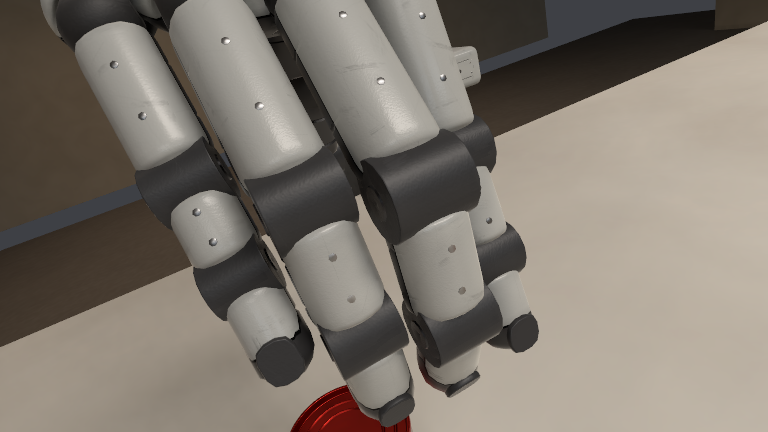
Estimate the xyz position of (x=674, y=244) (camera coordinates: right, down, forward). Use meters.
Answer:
(0.283, 0.028, 0.439)

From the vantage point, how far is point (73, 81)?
15.245 ft

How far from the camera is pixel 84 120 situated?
477.9 centimetres

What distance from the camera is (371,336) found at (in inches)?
4.53

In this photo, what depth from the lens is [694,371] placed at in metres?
0.31

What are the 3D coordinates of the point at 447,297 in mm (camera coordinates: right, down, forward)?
(16, 21, 114)

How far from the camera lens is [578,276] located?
43.3cm

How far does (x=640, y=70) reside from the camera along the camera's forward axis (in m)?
3.98

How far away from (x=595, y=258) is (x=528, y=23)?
24.016ft

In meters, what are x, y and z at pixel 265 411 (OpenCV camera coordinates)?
(-0.100, 0.164, 0.379)

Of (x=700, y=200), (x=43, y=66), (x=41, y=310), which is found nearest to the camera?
(x=700, y=200)

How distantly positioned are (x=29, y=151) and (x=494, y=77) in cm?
510.8

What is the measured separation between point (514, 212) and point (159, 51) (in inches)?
20.11

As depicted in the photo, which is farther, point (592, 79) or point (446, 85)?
point (592, 79)

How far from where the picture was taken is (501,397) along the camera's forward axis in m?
0.33

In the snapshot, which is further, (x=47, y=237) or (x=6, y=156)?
(x=6, y=156)

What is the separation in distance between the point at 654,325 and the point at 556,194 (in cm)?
26.6

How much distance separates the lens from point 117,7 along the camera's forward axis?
12.0 cm

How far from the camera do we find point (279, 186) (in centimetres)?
10.4

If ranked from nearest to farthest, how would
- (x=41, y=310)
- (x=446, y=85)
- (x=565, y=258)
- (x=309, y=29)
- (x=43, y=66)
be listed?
(x=309, y=29)
(x=446, y=85)
(x=565, y=258)
(x=41, y=310)
(x=43, y=66)

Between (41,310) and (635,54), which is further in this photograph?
(635,54)

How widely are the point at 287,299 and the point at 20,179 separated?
5.92 m

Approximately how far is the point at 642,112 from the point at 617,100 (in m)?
0.10
